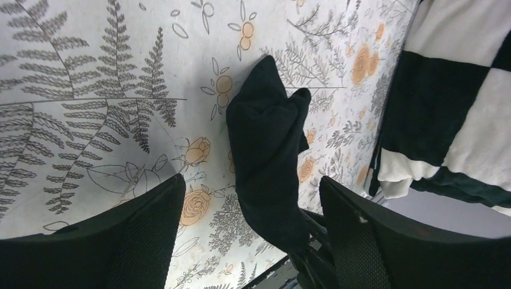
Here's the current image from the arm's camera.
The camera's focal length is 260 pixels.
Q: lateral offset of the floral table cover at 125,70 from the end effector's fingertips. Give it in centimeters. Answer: Roughly 5.6 centimeters left.
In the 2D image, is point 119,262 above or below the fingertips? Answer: Point 119,262 appears below the fingertips in the 2D image.
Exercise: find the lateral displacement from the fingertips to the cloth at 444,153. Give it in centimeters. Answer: Just about 28.4 centimeters right.
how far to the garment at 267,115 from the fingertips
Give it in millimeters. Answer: About 42 millimeters straight-line.
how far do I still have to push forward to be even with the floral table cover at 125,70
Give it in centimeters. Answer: The floral table cover at 125,70 is 1.7 centimeters ahead.
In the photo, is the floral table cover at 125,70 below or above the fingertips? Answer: In the photo, the floral table cover at 125,70 is above the fingertips.
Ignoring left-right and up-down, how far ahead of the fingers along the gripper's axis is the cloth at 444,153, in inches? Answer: Close to 6.3 inches.
